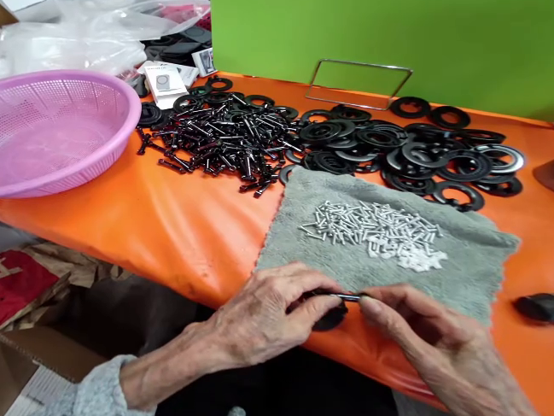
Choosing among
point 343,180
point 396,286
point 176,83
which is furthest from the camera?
point 176,83

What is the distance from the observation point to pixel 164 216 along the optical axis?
341mm

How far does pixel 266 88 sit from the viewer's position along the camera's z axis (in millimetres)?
504

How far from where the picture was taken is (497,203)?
454 mm

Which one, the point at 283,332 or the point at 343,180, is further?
the point at 343,180

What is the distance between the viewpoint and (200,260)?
0.320 m

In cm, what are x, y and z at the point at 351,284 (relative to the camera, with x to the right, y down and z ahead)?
(7.2, 10.4, 34.3)

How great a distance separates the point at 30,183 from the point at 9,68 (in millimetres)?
389

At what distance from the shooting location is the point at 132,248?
314mm

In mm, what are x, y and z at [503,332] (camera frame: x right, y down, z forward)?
(202, 148, 357)

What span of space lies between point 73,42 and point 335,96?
51.0cm

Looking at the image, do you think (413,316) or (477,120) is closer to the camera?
(413,316)

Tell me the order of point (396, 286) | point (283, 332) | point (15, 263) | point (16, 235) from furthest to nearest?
point (16, 235) → point (15, 263) → point (396, 286) → point (283, 332)

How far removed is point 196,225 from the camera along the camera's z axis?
34.3cm

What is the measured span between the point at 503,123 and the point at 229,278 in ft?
1.832

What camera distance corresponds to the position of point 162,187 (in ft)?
1.182

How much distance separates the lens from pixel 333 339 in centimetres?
31.7

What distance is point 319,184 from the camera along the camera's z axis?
0.386m

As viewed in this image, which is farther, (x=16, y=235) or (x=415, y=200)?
(x=16, y=235)

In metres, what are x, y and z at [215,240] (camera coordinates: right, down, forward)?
(-0.077, 0.054, 0.337)

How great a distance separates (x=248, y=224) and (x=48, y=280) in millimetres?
566

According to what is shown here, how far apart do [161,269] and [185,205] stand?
0.108 metres

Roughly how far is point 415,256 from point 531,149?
0.324 meters
